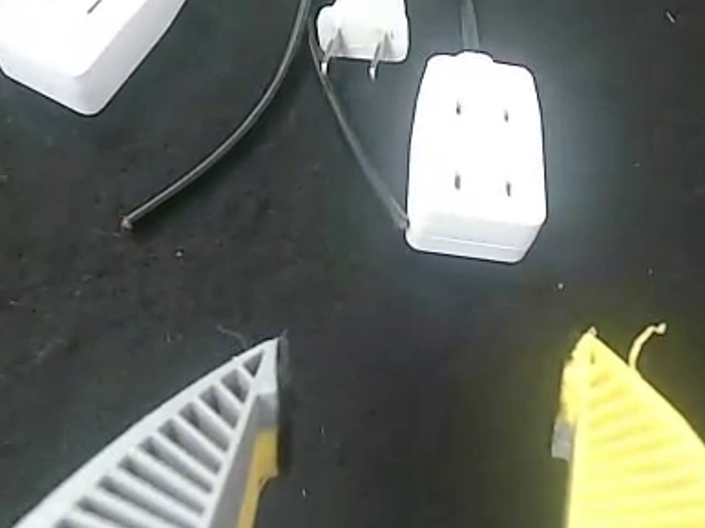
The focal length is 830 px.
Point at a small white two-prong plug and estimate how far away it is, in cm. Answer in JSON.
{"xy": [364, 26], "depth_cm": 22.3}
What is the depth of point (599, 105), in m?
0.23
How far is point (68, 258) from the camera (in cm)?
19.3
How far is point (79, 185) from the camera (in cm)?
20.2
